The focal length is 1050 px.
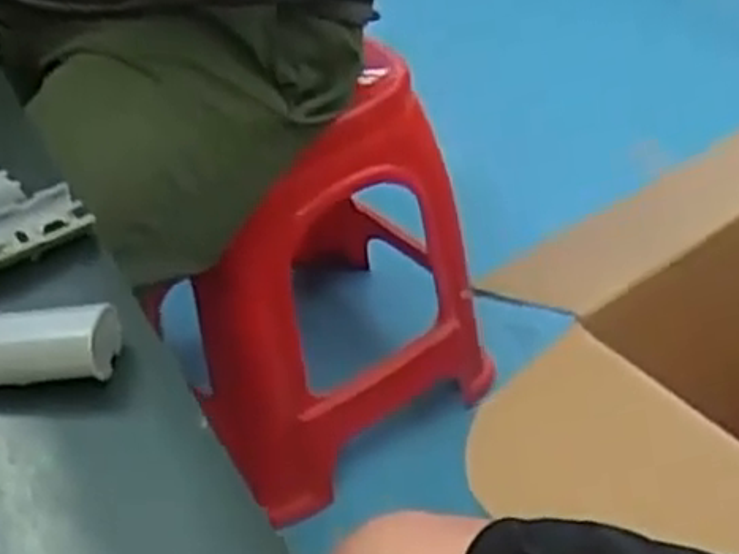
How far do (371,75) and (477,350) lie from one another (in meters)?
0.449

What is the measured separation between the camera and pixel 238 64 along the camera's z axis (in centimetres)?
95.1

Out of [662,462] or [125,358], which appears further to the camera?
[662,462]

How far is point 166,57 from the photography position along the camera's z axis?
95.7cm

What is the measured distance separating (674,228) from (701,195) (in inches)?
1.74

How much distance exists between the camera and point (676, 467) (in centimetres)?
96.3

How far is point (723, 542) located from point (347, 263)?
89.9 centimetres

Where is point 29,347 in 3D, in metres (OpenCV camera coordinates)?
(-0.127, 0.026, 0.407)

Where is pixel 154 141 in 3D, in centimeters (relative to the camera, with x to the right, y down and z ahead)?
(-19.1, -12.1, 96.0)

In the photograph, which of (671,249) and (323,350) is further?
(323,350)

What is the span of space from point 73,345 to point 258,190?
620mm

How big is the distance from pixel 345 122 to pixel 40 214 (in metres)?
0.667

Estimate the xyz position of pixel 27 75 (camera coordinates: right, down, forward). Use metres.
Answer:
(-0.317, -0.188, 1.013)

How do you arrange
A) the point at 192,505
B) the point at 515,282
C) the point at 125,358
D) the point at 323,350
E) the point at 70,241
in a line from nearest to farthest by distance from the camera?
the point at 192,505, the point at 125,358, the point at 70,241, the point at 515,282, the point at 323,350

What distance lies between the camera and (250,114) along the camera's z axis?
95.8cm

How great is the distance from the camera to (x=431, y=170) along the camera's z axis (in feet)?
4.117

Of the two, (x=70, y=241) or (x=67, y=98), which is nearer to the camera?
(x=70, y=241)

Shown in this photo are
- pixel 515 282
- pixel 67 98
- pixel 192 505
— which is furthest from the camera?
pixel 515 282

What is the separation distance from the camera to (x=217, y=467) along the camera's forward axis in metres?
0.382

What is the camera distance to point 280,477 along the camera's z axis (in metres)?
1.386

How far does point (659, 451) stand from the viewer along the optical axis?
37.62 inches

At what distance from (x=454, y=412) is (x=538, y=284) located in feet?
1.463

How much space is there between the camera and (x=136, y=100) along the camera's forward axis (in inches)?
36.48
